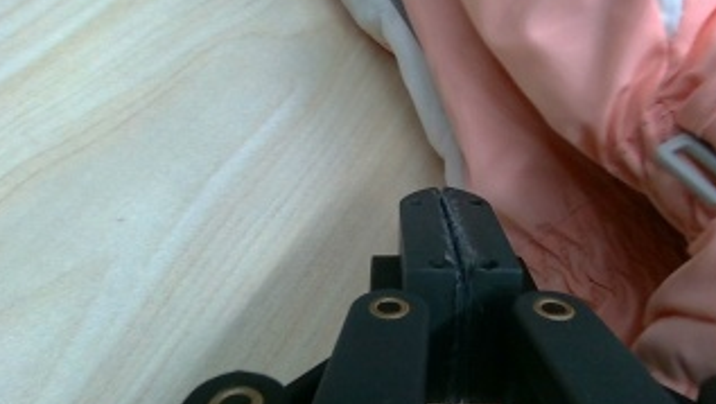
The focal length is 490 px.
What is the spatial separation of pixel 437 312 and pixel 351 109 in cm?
8.9

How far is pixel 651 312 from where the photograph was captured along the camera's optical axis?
0.293 ft

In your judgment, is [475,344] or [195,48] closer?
[475,344]

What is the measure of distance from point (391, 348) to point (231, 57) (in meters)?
0.119

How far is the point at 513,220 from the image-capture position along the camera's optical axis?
0.430 ft

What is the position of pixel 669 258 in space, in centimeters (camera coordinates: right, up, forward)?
(8.4, -1.5, 12.5)

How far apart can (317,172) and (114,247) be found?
0.180 feet

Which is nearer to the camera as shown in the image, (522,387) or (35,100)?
(522,387)

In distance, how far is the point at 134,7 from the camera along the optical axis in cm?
15.5

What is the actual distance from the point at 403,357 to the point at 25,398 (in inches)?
3.64

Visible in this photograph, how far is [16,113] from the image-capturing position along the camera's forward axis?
0.135 m

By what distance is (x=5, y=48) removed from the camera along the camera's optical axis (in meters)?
0.142

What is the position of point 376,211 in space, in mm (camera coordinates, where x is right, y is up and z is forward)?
(5, -3, 140)

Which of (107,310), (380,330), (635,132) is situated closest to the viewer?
(380,330)

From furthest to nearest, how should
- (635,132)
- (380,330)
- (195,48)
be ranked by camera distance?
(195,48), (635,132), (380,330)

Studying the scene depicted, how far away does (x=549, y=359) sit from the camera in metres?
0.060

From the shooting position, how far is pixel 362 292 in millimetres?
130

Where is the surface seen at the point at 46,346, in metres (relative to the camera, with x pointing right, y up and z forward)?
(-0.069, -0.032, 0.114)

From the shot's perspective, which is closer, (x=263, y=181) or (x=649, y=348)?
(x=649, y=348)

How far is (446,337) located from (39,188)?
0.109 metres

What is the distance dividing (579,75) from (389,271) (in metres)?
0.073

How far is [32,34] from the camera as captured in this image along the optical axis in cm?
14.5

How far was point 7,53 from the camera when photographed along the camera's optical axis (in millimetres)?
142
